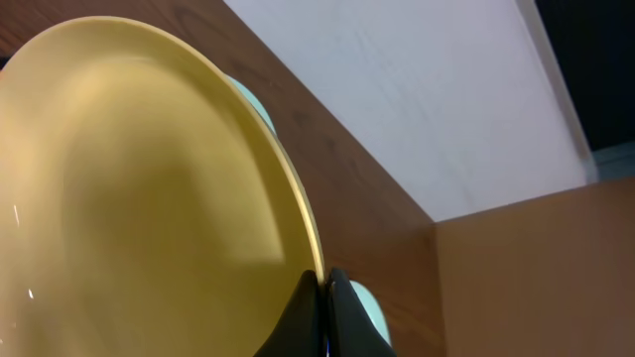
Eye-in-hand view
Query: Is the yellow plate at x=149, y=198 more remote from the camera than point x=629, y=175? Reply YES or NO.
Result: NO.
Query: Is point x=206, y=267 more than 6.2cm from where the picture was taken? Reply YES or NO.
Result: YES.
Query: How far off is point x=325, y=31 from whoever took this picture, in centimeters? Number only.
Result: 56.5
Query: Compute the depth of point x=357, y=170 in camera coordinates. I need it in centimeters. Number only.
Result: 71.2
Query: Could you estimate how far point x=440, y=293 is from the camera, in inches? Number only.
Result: 32.3
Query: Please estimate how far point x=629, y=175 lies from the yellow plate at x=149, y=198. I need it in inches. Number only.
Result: 39.4
